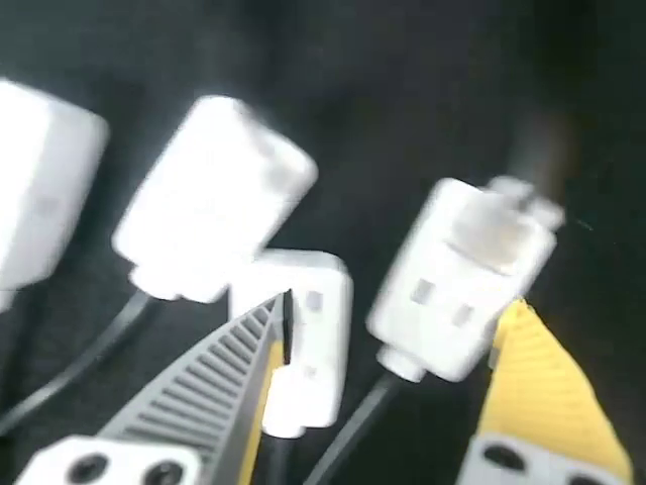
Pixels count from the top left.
Looking through the camera, the spot at (541,307) is about 13.9 centimeters away.
Looking through the camera, the spot at (514,55) is about 11.9 centimeters away.
Looking through the camera, the spot at (344,423) is about 14.5 centimeters away.
Looking through the camera, the spot at (225,237) is about 11.1 centimeters away.
Looking through the camera, the spot at (232,371) is about 9.6 centimeters away.
Looking through the camera, the spot at (579,106) is about 12.4 centimeters away.
